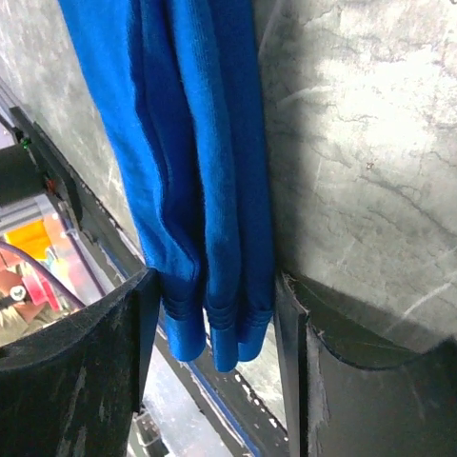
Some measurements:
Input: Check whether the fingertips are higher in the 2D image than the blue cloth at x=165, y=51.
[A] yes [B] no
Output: B
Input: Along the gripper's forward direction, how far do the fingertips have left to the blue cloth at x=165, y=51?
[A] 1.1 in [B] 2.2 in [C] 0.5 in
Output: A
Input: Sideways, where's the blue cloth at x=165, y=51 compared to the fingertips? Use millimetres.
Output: 13 mm left
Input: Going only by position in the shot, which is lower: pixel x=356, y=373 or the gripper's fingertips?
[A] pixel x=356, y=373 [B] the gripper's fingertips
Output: A
